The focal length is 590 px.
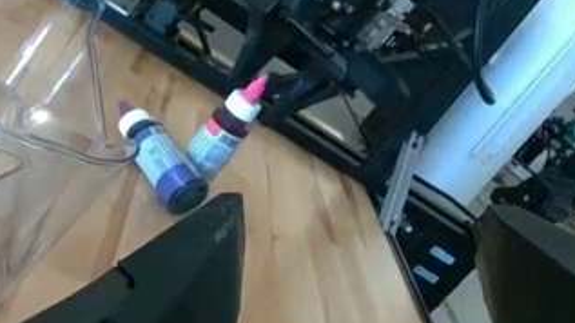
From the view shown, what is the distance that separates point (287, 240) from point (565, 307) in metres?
0.456

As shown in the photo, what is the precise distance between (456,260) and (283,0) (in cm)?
56.5

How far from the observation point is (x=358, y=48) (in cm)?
46.8

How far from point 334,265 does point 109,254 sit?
0.249 meters

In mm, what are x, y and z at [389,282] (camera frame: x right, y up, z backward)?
(105, -123, -610)

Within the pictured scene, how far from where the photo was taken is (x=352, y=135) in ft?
2.802

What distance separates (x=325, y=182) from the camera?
0.723m

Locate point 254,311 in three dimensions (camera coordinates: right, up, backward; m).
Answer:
(-0.022, -0.102, -0.410)

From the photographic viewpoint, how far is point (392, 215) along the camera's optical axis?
0.742 metres

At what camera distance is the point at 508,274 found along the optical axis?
9.3 cm

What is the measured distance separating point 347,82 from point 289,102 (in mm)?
50

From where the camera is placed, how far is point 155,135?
45.7 cm

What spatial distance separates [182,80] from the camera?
70.4 centimetres

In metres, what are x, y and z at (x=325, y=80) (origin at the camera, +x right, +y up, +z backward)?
(0.031, 0.066, -0.471)

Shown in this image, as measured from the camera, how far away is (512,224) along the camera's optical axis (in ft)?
0.302

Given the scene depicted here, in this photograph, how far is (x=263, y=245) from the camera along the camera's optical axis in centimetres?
49.4

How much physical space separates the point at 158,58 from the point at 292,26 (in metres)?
0.292
